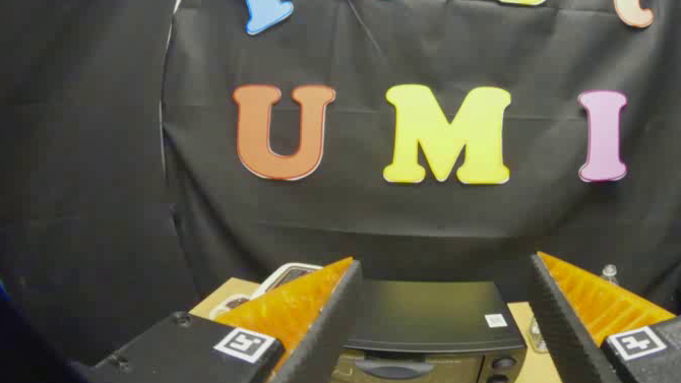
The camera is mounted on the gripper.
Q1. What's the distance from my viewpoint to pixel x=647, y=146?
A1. 63.7cm

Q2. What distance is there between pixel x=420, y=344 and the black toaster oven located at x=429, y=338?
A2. 2.2cm

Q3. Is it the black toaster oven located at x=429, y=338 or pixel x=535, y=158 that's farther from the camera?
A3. pixel x=535, y=158

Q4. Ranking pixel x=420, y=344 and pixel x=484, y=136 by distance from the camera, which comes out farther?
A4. pixel x=484, y=136

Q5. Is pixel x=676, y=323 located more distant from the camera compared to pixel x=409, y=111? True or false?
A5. false

